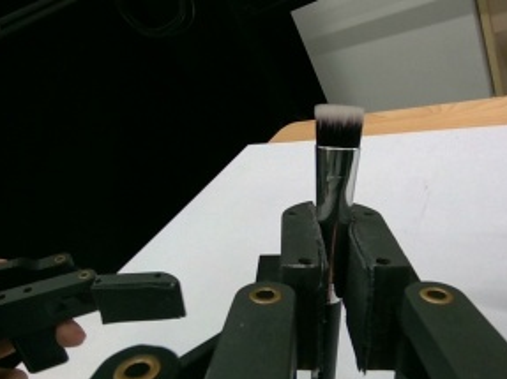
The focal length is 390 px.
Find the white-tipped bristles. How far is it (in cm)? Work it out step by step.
Position in the image: (340, 120)
Edge pixels: (317, 126), (363, 126)
Span in pixels = 363 - 317 = 46 px
Actual span ≈ 1.1 cm
Distance from the camera = focal length * actual span / span in pixels = 390 * 1.1 / 46 = 9.3 cm
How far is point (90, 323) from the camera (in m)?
0.441
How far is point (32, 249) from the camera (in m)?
1.099
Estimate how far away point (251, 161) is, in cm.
59.8
